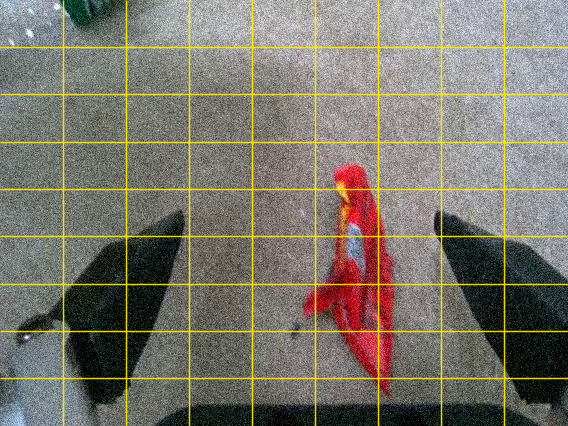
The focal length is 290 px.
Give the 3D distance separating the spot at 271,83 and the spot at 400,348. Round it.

0.16 m

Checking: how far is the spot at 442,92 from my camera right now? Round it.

0.21 m

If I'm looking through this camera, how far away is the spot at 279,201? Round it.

0.17 m

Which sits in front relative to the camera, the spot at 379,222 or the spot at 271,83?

the spot at 379,222

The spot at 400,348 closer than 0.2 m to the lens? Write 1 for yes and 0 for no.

1

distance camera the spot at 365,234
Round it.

0.14 m

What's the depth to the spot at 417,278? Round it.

0.15 m

